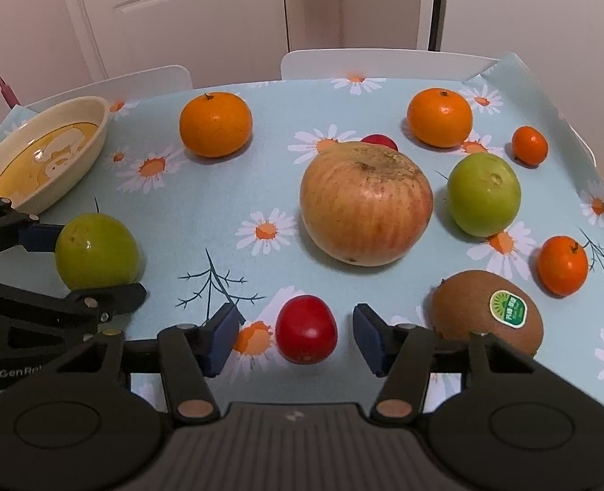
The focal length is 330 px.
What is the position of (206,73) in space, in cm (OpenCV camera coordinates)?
(-36.7, -65.8, 114.6)

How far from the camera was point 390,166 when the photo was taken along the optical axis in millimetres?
164

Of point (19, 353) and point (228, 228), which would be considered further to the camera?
point (228, 228)

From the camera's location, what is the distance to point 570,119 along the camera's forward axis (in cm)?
44.9

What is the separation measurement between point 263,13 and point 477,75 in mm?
939

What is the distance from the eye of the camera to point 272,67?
45.06 inches

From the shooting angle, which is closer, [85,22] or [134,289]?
[134,289]

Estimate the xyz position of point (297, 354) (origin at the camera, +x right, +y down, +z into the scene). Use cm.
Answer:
(-0.2, 5.1, 15.2)

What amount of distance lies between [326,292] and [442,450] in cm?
14.6

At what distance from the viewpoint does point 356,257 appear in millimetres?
172

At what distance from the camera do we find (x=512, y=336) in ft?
0.42

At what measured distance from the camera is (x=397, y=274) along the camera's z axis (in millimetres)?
194

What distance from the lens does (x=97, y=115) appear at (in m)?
0.30

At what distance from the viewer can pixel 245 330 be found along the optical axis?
17.7 cm

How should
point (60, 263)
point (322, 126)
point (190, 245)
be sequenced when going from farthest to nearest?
point (322, 126) > point (190, 245) > point (60, 263)

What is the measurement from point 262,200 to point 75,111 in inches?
11.28

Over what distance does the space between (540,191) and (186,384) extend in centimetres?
29.1

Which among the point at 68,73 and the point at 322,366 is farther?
the point at 68,73

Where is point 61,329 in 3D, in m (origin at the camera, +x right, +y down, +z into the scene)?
(-0.097, 0.035, 0.109)

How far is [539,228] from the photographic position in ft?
0.69

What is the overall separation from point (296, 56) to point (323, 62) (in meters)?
0.03

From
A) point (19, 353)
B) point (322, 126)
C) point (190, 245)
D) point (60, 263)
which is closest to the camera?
point (19, 353)

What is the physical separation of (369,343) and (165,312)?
0.12 meters
